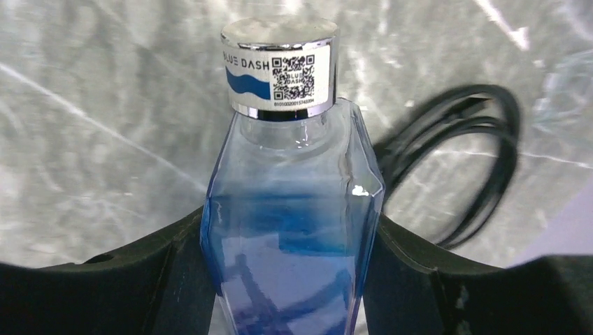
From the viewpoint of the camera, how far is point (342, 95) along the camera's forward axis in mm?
173

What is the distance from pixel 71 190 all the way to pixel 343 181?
0.437 feet

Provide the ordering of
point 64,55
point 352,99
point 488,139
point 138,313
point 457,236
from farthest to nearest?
point 457,236 → point 488,139 → point 352,99 → point 64,55 → point 138,313

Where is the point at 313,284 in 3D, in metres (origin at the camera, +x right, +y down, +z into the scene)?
(0.004, 0.038, 0.097)

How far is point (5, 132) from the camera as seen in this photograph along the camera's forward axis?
0.12 metres

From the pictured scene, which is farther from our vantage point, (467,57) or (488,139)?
(488,139)

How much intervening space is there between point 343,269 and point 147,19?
12.1 centimetres

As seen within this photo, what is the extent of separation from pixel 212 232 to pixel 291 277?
0.03 meters

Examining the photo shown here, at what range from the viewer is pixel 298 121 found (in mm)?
91

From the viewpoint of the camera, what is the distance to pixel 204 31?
13.0cm

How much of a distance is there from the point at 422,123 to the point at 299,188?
14.6 centimetres

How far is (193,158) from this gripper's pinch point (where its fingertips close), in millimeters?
57

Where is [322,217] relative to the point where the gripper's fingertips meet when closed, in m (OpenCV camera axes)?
(0.012, -0.004, -0.061)

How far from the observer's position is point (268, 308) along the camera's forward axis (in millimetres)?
102

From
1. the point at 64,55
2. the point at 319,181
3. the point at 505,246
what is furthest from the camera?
the point at 505,246

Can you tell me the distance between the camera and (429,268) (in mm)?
63

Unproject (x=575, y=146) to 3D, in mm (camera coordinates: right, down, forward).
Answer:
(290, -20, 318)

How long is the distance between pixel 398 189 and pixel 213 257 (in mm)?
176

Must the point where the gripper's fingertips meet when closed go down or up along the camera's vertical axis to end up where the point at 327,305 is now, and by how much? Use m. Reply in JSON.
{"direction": "down", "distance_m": 0.028}

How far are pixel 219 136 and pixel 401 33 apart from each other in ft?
0.38

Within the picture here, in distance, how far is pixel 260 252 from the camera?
0.09m

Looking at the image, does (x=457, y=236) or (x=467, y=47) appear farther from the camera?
(x=457, y=236)

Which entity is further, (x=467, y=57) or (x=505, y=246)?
(x=505, y=246)

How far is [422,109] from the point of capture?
203 mm

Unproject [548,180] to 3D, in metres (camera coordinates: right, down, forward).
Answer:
(0.274, 0.016, 0.334)

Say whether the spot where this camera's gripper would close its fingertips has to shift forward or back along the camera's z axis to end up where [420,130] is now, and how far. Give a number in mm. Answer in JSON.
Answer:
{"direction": "forward", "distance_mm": 58}

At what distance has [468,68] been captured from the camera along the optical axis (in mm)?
200
